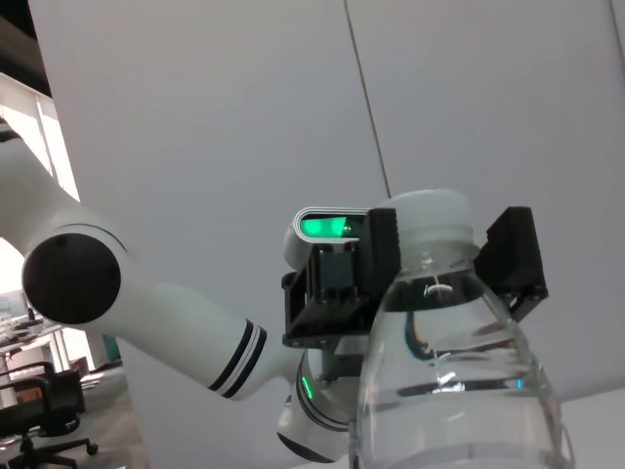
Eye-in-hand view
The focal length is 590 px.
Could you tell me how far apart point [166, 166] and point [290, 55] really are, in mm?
I'd say 224 mm.
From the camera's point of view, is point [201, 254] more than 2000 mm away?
No.
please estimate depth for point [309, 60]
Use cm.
Approximately 79.3 cm.
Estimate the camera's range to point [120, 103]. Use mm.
Its depth is about 796 mm.
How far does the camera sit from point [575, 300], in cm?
Roughly 81.2 cm.
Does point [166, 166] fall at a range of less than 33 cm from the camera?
No.
